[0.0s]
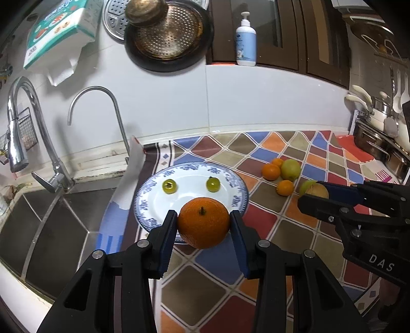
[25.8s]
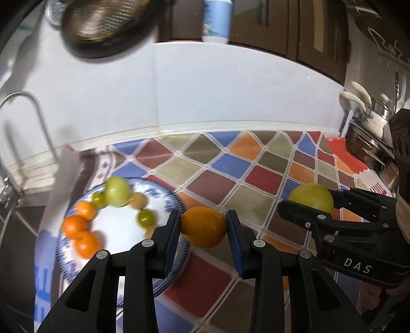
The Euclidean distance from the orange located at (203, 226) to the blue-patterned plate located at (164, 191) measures 158mm.
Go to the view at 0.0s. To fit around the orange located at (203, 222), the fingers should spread 38mm.
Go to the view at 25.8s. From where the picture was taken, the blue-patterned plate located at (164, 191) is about 248mm away.
